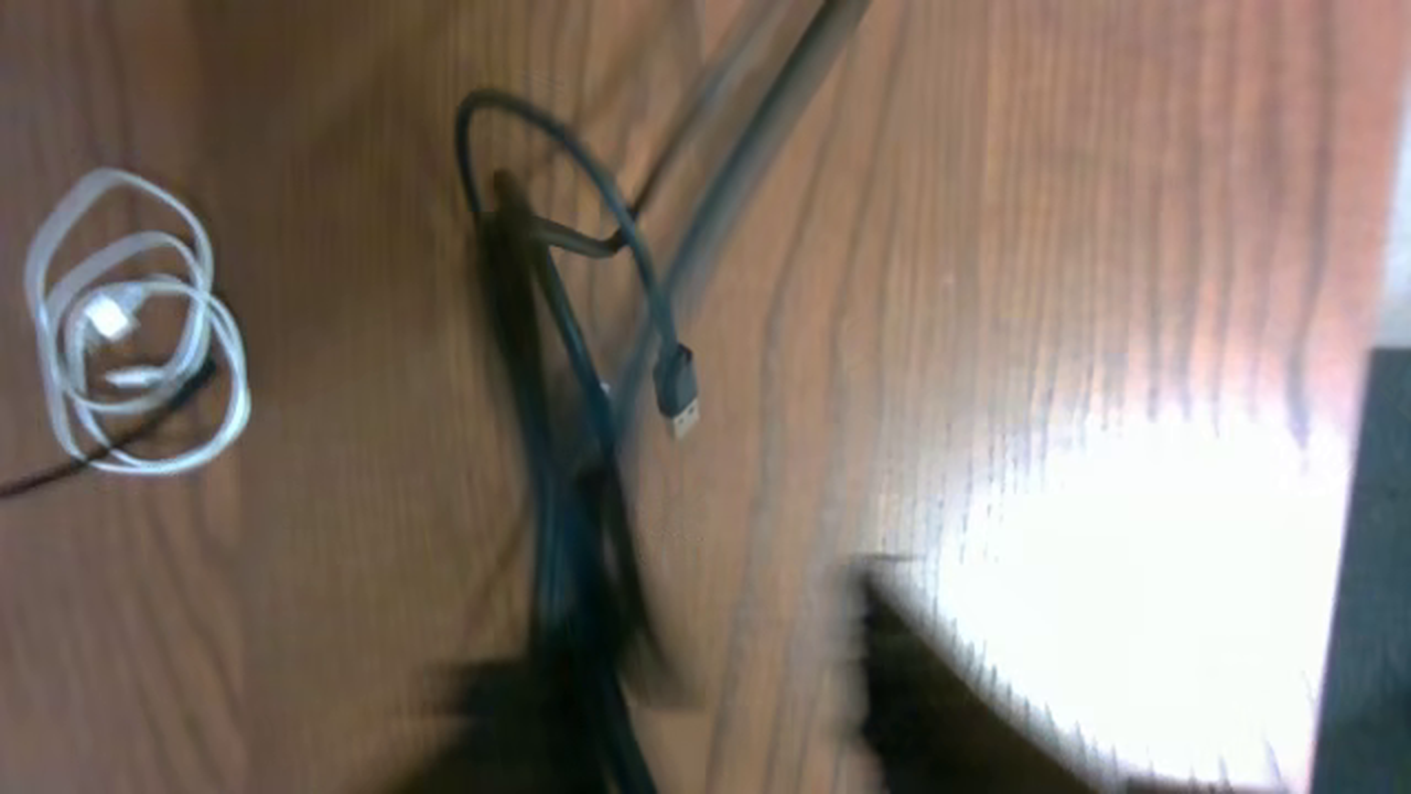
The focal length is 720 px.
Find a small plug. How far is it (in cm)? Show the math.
Position in the image: (677, 398)
Edges: (670, 350), (683, 435)
Size in pixels = √((683 − 670)² + (435 − 350)²) = 86 px
Actual size ≈ 3.5 cm
Depth = focal length × actual size / size in pixels = 720 × 3.5 / 86 = 29.3 cm
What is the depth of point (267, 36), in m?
0.293
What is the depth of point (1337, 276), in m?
0.258
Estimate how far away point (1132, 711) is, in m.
0.281
